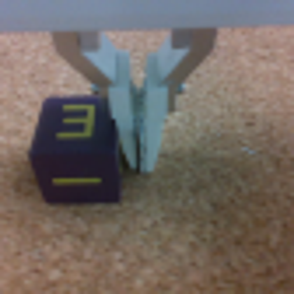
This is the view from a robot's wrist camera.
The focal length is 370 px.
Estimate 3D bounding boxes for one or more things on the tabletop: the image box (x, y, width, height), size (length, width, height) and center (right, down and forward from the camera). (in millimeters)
- dark purple cube: [28, 94, 91, 109], [39, 37, 31], [-32, 1, 172] mm

